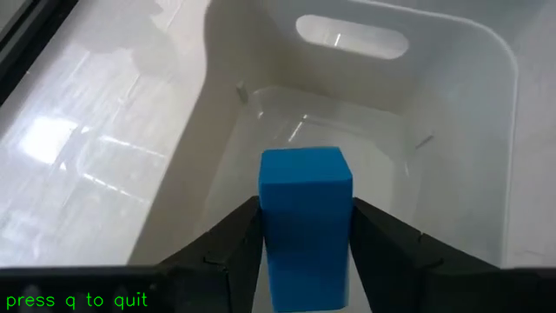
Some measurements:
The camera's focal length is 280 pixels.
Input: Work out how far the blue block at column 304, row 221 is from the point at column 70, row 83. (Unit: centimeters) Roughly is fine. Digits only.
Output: 25
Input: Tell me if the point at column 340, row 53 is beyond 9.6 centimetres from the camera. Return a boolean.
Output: true
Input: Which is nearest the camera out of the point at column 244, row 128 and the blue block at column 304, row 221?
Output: blue block at column 304, row 221
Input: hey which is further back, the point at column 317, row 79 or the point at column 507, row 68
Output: point at column 317, row 79
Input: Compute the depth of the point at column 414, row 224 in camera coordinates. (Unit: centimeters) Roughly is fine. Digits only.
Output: 18
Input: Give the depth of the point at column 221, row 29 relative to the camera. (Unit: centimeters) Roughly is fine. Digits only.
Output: 15
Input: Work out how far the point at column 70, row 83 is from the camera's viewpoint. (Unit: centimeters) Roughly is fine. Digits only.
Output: 24
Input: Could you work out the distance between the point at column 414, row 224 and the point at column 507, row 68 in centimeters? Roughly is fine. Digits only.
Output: 10
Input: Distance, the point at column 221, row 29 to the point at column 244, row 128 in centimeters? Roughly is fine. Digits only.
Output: 7
